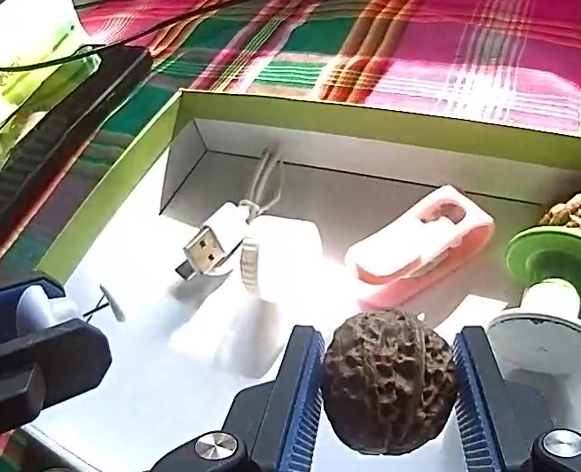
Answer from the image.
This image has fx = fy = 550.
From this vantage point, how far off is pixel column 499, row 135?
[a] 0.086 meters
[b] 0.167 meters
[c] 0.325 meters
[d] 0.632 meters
b
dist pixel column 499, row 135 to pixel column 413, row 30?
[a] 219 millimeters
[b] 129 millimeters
b
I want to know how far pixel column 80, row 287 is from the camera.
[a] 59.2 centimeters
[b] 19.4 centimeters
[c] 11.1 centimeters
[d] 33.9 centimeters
b
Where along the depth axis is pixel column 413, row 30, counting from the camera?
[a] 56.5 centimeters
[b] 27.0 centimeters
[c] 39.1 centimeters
b
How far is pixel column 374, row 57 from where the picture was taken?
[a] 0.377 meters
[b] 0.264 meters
b
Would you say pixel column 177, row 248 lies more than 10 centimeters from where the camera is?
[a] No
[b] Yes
b
